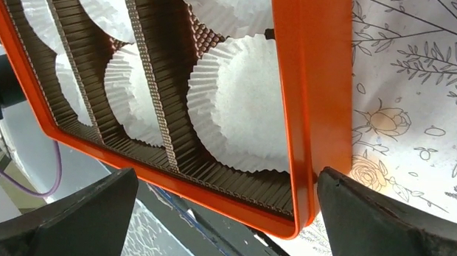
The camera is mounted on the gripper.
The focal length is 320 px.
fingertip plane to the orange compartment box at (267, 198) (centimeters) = 0.7
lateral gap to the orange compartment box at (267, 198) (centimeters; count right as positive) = 2.3
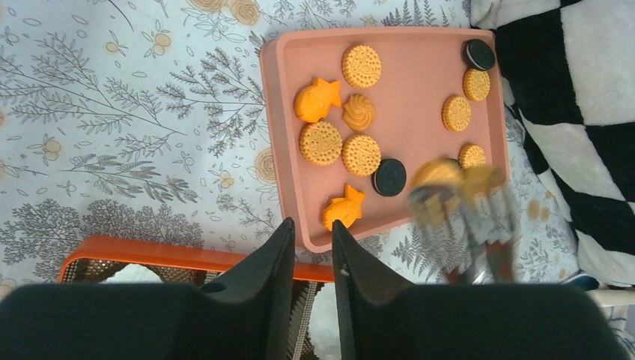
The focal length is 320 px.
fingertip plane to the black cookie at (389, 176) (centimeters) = 17.1
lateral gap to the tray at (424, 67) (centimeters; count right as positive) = 13.7
